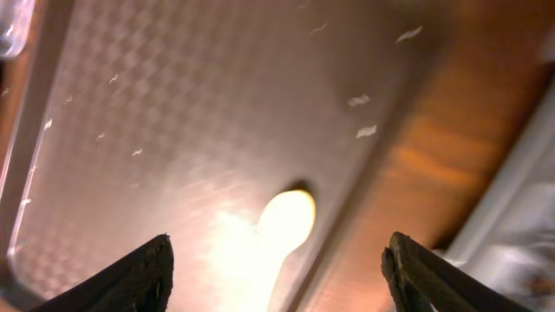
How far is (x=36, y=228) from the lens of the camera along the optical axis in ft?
0.897

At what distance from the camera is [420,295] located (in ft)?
0.237

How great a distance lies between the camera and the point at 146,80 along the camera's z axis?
9.28 inches

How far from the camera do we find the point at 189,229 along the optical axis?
248 mm

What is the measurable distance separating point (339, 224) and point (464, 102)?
0.129 meters

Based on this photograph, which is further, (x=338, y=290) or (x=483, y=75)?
(x=338, y=290)

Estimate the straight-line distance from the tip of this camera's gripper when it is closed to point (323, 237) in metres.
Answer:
0.143

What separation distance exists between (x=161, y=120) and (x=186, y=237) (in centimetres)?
10.5

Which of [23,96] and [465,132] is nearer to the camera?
[465,132]

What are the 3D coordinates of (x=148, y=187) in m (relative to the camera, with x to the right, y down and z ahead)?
(-0.112, 0.029, 0.248)

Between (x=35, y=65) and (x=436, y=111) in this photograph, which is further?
(x=35, y=65)

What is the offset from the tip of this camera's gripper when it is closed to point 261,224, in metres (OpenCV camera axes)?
(-0.011, 0.023, 0.141)

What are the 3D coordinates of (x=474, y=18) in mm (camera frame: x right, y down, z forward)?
(139, -95, 194)

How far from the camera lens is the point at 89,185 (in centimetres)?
25.8

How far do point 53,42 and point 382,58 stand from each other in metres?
0.277

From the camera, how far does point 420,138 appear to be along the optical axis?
21.0 cm

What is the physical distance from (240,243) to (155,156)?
0.105 m

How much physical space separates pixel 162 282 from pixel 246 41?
0.608ft

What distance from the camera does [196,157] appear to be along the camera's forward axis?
0.238 metres

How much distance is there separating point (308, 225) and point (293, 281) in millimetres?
52

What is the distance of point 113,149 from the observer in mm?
249

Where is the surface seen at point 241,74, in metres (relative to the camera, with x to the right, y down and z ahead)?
(-0.026, -0.064, 0.223)

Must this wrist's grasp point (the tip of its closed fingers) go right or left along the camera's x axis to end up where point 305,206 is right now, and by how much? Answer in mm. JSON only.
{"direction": "right", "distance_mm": 25}

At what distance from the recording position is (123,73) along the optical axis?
0.238 metres

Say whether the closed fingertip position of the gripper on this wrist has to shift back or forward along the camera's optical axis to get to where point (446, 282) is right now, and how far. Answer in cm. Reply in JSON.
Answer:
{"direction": "back", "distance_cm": 2.9}
